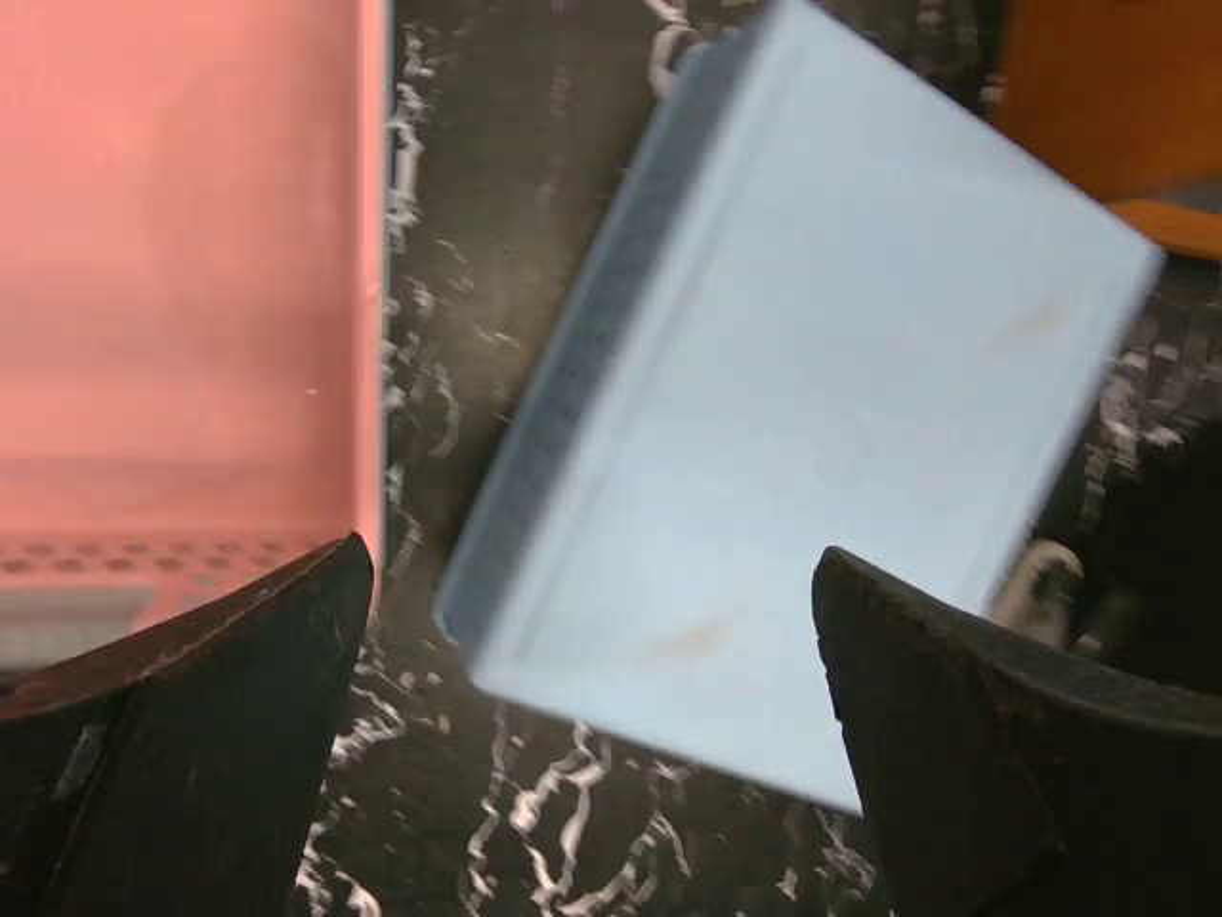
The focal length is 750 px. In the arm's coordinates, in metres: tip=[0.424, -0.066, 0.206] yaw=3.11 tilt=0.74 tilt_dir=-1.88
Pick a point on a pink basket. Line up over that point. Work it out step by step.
Pink basket: at (193, 144)
Spot straight below the gripper: (491, 438)
Error right in the picture ≈ -0.113 m
Error up in the picture ≈ 0.117 m
Picture right, in the arm's axes = (cos(yaw), sin(yaw)) = (cos(3.11), sin(3.11)) = (-1.000, 0.032)
Picture up, in the arm's axes = (-sin(yaw), cos(yaw)) = (-0.032, -1.000)
Move = error right · picture right + error up · picture up = -0.113 · (-1.000, 0.032) + 0.117 · (-0.032, -1.000) = (0.109, -0.121) m
New position = tip + move = (0.424, -0.066) + (0.109, -0.121) = (0.533, -0.187) m
Distance to move = √(0.109² + (-0.121)²) = 0.163 m
Lined up before moving (within 0.02 m)? 0.163 ≥ 0.02, so no
